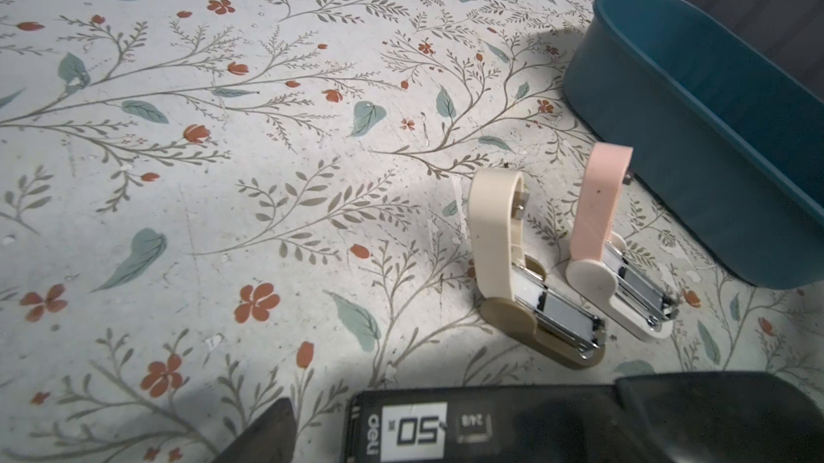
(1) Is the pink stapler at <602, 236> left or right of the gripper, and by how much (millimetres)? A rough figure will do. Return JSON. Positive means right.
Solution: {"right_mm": 79}
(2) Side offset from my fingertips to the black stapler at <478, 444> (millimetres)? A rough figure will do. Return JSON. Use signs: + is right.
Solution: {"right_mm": 12}
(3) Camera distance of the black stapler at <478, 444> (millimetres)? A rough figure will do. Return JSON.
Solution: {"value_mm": 98}
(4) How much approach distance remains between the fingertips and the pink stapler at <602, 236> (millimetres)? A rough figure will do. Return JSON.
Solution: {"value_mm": 78}
